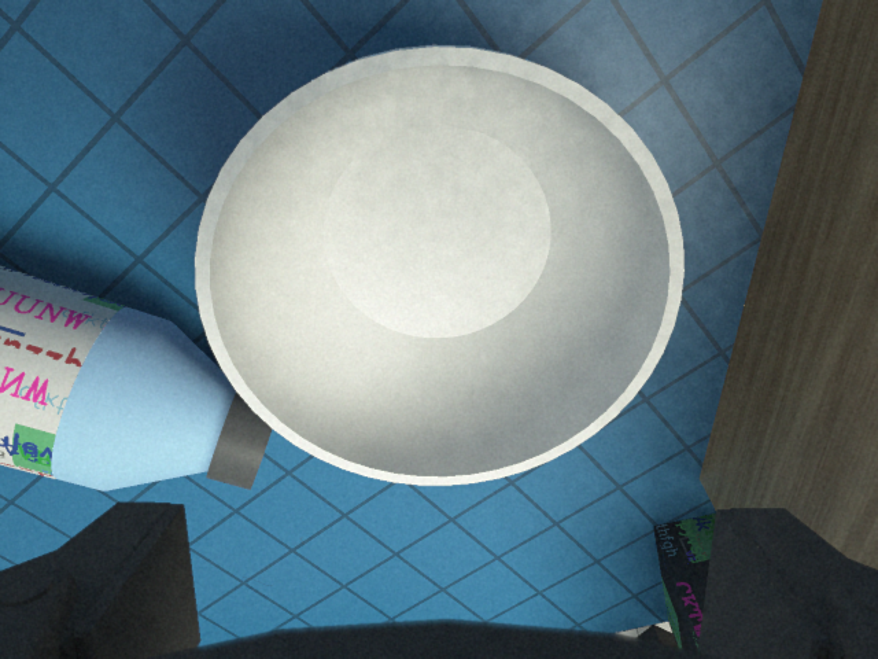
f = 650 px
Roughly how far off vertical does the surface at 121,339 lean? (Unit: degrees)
13

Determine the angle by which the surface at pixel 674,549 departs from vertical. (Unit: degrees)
0

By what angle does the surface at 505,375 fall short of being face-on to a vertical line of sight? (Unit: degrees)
55

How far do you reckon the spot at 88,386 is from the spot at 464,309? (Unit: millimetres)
103

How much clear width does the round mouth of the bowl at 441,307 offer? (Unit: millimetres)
104

